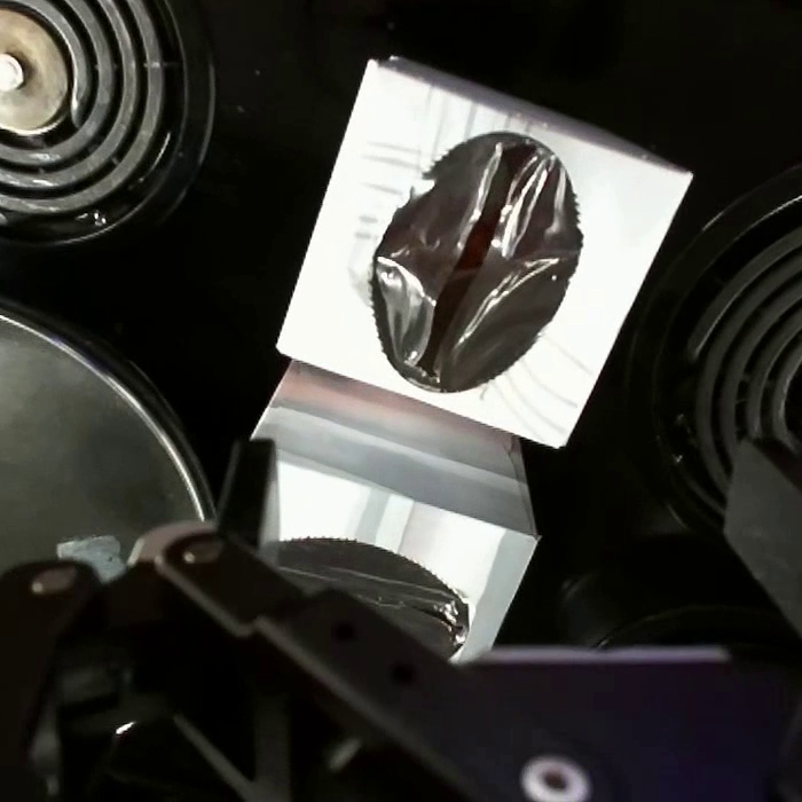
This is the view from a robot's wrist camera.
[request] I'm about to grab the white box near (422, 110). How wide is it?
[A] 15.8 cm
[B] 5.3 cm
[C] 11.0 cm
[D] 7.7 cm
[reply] C
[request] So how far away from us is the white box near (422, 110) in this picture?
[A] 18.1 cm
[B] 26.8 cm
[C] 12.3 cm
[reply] B
